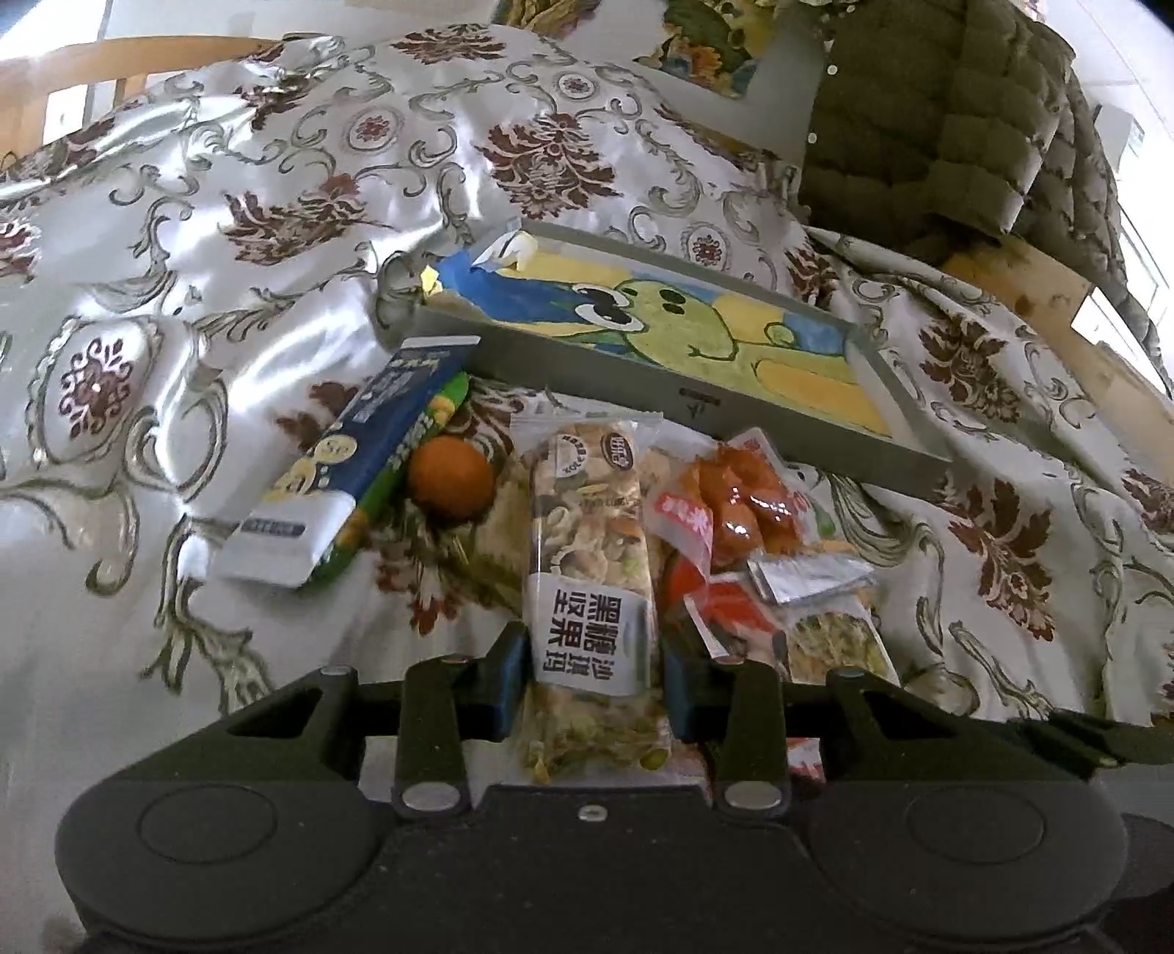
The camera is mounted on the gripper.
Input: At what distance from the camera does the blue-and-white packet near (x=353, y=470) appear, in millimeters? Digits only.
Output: 181
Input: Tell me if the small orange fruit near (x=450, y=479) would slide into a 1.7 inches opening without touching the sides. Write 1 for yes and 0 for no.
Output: 1
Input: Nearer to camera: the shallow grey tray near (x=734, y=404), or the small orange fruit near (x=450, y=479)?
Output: small orange fruit
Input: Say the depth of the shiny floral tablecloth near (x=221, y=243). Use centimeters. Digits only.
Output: 29.1
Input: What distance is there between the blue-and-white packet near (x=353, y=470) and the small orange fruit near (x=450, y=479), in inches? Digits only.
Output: 1.5
